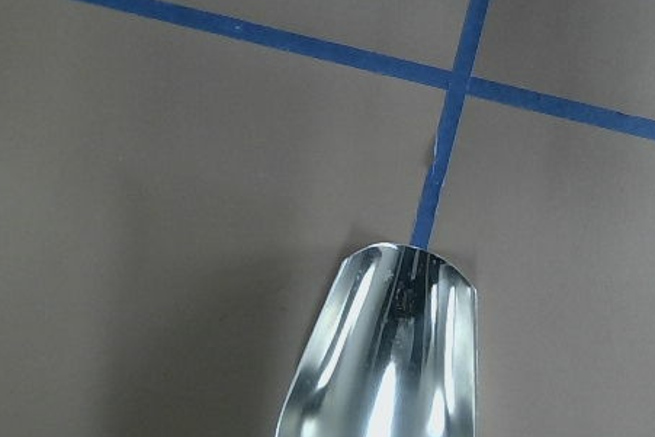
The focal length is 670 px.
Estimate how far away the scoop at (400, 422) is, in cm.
33.3
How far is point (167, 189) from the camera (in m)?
0.353
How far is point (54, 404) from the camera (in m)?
0.360
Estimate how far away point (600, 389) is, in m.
0.363
